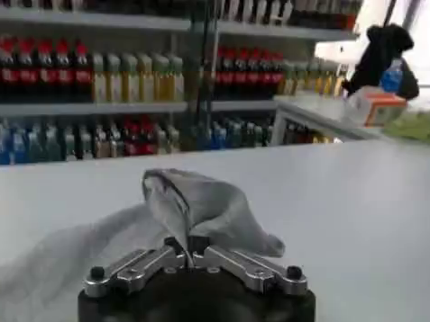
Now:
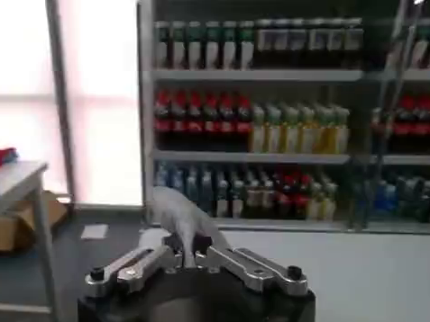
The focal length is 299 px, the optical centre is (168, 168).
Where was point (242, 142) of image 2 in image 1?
[83, 92]
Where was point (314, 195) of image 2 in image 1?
[160, 143]
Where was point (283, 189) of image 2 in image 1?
[131, 139]
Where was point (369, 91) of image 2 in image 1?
[196, 41]
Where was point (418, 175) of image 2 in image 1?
[243, 119]
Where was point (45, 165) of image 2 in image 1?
out of view
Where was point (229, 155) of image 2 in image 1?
[70, 106]
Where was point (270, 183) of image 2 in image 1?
[118, 135]
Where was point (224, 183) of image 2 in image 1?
[71, 138]
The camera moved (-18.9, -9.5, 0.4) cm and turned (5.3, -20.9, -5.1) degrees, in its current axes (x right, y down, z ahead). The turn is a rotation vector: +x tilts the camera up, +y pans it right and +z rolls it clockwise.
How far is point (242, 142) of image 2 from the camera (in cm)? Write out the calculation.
Same point in image 1: (83, 92)
Lens distortion: small
With the camera's turn undone = (83, 92) rotated by (-5.3, 20.9, 5.1) degrees = (200, 121)
Parallax in x = 200 - 242 = -42 px
Pixels from centre = 200 - 168 = 32 px
Depth = (focal length · move right - pixels from centre · move ahead) / parallax = (299 · (-18.9) - 32 · 0.4) / (-42) = (-5651.1 - 12.8) / (-42) = -5663.9 / (-42) = 134.9 cm
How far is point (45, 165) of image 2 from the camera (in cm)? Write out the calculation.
Same point in image 1: out of view, so can't triangulate
Depth by eye ≈ 103.8 cm
